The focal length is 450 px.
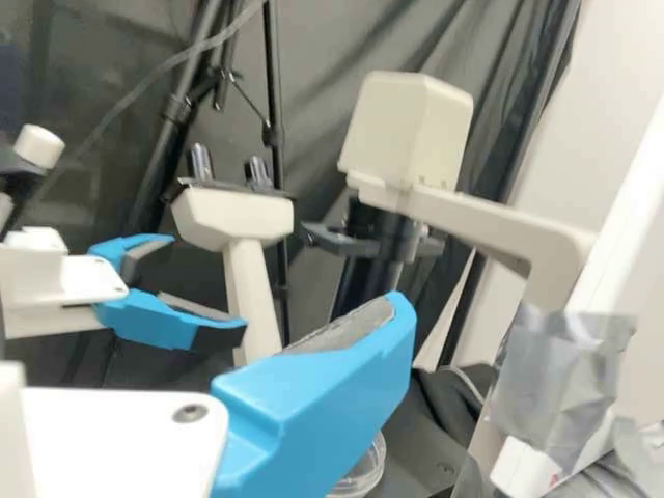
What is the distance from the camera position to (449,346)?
121.0 centimetres

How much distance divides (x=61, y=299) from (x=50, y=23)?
535 mm

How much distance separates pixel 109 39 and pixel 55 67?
0.090m

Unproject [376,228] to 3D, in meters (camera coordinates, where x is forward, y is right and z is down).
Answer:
(0.333, 0.029, -0.015)

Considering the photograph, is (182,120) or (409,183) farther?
(182,120)

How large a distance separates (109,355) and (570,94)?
124.5 centimetres

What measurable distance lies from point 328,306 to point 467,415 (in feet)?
1.357

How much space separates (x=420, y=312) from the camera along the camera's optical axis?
1.250 m

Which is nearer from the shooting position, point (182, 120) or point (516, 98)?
point (182, 120)

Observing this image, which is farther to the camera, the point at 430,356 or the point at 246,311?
the point at 430,356

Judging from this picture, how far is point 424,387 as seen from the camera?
0.898 metres

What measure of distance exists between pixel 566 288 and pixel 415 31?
0.878m

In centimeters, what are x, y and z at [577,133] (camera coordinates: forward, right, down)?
(112.2, 59.2, -28.4)

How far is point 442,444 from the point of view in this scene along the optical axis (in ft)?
1.286

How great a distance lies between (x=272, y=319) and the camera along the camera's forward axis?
1.620 feet

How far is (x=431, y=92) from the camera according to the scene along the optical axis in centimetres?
29.4

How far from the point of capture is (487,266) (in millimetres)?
1169

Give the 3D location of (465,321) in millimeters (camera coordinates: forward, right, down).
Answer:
(1191, 339, 191)

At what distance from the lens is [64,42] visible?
0.677 metres

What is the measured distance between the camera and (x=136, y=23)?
714mm

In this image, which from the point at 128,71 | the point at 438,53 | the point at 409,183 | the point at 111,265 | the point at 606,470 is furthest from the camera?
the point at 438,53

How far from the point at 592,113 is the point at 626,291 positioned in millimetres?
1083

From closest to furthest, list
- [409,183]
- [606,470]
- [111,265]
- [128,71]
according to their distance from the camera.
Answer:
[606,470] → [409,183] → [111,265] → [128,71]
